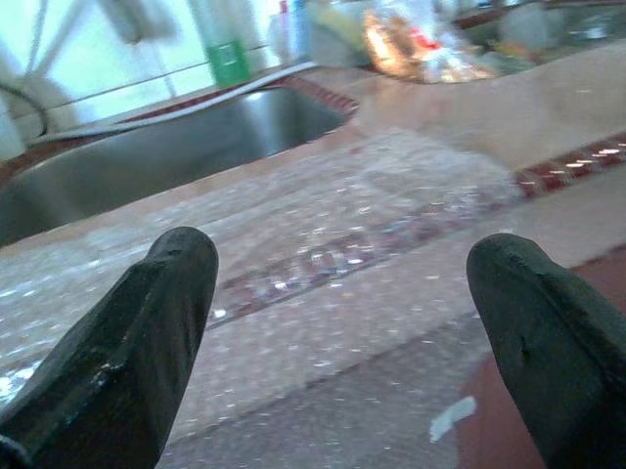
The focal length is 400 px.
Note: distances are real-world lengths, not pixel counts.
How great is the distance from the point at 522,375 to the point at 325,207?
0.16m

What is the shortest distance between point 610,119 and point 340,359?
230mm

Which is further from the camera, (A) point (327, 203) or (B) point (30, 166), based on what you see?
(B) point (30, 166)

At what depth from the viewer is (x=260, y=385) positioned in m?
0.22

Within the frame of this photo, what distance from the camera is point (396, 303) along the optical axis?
0.22 metres

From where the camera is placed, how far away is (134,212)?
0.29 m

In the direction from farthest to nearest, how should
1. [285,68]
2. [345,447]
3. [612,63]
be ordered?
[285,68] > [612,63] > [345,447]

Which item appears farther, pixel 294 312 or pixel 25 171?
pixel 25 171

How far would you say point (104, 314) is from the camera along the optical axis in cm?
6.7

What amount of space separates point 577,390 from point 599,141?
0.759 ft

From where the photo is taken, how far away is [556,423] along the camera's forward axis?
0.07 metres

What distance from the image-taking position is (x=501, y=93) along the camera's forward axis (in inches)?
13.12

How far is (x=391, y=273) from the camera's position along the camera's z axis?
0.21 m

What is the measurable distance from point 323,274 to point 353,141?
0.492 feet

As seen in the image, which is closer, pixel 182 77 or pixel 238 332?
pixel 238 332

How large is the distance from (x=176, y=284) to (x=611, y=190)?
0.875ft

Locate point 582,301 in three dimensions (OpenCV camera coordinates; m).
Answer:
(0.045, 0.011, 0.065)

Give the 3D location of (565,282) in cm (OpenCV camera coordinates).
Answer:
(4.5, 0.9, 7.0)

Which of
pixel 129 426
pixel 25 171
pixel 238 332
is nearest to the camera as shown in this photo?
pixel 129 426

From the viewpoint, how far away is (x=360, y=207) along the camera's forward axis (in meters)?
0.22

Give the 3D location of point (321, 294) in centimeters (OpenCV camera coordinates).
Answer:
(0.4, 3.1, 20.3)

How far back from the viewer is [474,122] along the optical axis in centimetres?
29.3

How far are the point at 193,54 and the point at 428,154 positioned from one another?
536 millimetres
